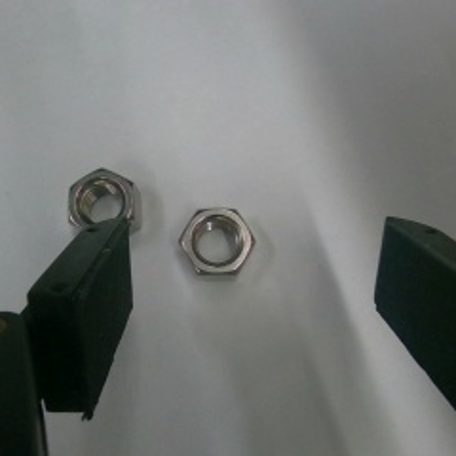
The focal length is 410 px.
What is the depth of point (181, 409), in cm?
12.1
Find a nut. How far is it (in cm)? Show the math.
Pixel: (221, 219)
Edge pixels: (179, 241), (253, 241)
Size in the image = 253 - 179 = 74 px
Real size ≈ 2.2 cm
Depth = focal length × real size / size in the image = 410 × 2.2 / 74 = 12.2 cm
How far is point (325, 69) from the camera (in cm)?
15.0
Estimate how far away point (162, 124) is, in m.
0.15
